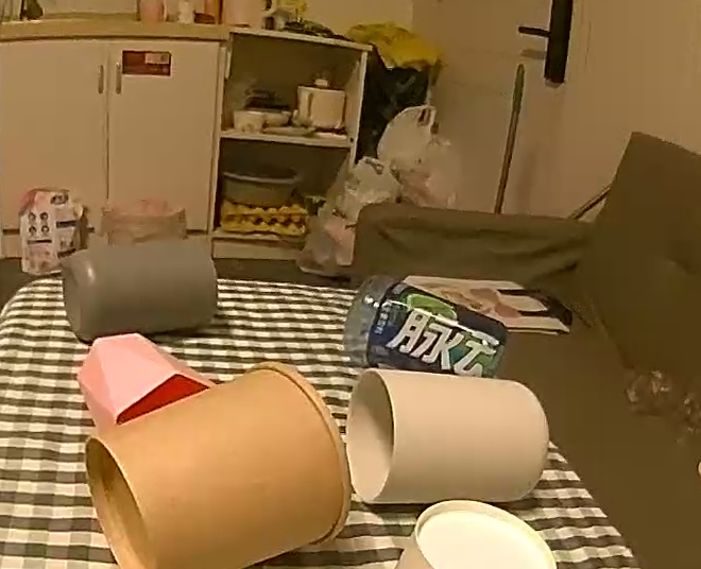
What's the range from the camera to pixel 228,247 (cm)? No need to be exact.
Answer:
216 centimetres
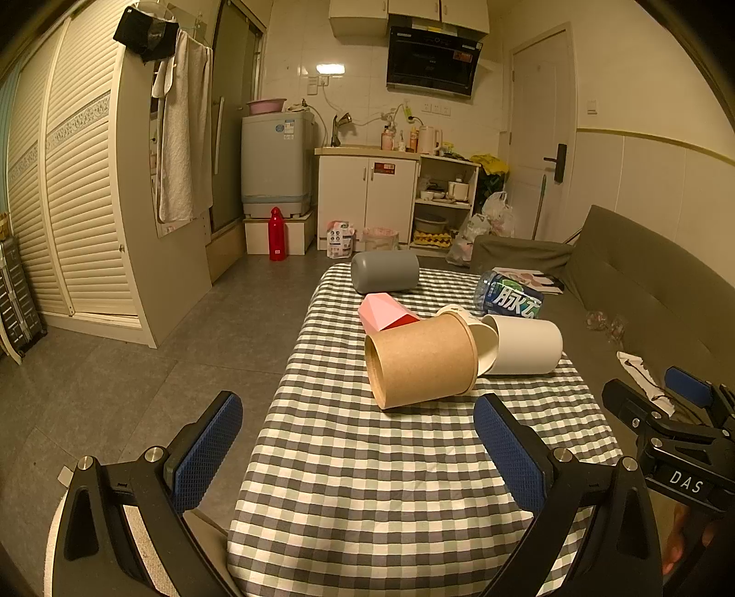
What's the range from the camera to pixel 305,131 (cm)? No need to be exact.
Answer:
164 centimetres
